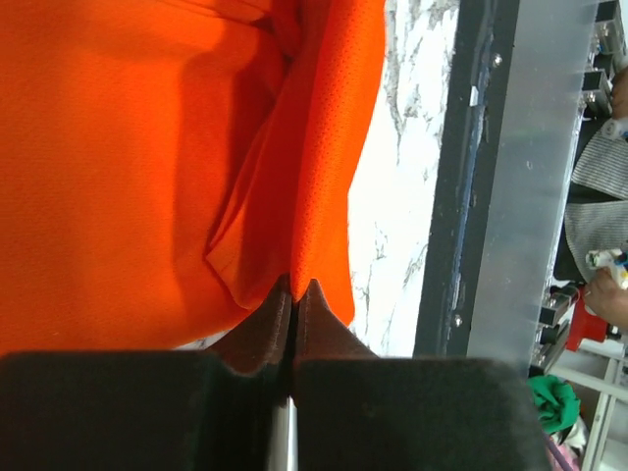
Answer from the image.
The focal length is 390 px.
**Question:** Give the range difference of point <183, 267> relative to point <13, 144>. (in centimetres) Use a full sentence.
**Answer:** The depth of point <183, 267> exceeds that of point <13, 144> by 4.6cm.

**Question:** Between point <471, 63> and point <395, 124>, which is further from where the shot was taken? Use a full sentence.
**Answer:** From the camera's viewpoint, the farther of point <395, 124> and point <471, 63> is point <471, 63>.

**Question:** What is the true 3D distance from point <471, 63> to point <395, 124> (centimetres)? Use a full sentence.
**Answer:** Taking depth into account, point <471, 63> and point <395, 124> are 12.5cm apart.

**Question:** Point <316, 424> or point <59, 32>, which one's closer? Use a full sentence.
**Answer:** Weighing point <59, 32> against point <316, 424> for camera distance, the nearer is point <316, 424>.

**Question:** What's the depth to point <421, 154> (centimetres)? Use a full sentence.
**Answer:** The camera's distance to point <421, 154> comes out to 26.9cm.

